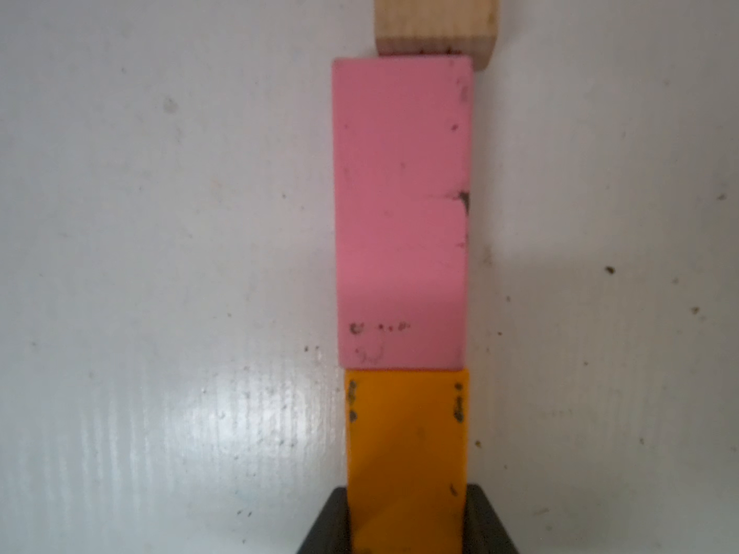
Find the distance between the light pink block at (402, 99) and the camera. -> I'd estimate 7.4 centimetres.
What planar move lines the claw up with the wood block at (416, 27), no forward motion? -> 0.3 centimetres right and 10.4 centimetres up to line up with the wood block at (416, 27).
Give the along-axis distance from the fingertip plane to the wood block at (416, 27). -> 2.7 centimetres.
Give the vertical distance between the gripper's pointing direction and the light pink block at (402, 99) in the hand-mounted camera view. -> It's 9.2 centimetres up.
